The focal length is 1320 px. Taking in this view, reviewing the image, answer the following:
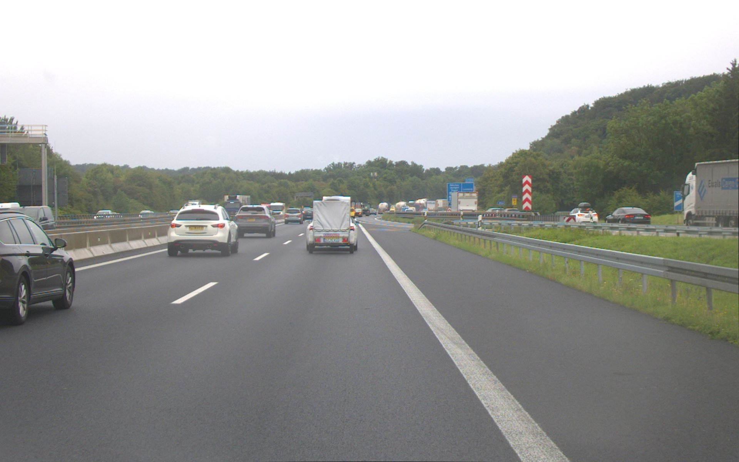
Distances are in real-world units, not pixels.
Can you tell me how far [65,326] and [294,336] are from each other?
3107 mm

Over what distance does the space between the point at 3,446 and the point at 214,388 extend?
282 centimetres

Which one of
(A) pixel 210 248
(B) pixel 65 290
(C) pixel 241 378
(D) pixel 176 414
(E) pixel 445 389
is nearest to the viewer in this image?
(D) pixel 176 414

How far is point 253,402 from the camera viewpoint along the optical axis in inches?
411

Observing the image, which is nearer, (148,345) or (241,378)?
(241,378)

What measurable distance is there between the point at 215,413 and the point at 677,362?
18.2ft

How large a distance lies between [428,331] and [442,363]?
3.10 m

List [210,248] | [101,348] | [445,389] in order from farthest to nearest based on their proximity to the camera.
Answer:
1. [210,248]
2. [101,348]
3. [445,389]

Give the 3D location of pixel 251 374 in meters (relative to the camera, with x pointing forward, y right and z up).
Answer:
(12.07, -1.06, -1.34)

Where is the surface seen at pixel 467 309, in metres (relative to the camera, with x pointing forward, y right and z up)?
(19.86, 1.51, -1.24)

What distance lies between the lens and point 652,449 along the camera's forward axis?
855 centimetres

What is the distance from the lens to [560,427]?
9178mm

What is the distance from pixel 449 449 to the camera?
8.48 meters

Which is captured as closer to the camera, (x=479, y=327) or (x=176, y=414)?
(x=176, y=414)

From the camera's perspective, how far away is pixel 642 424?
9425mm

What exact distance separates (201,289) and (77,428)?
1519 cm

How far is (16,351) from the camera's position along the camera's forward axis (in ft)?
46.7

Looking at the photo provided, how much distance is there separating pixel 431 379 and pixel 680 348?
3788 mm

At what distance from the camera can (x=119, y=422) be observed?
9.31 metres

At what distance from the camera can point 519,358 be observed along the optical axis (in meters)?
13.7

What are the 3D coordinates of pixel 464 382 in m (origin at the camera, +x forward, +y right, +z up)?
(11.58, 0.86, -1.36)

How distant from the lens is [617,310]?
19.9 m

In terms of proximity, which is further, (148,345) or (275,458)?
(148,345)
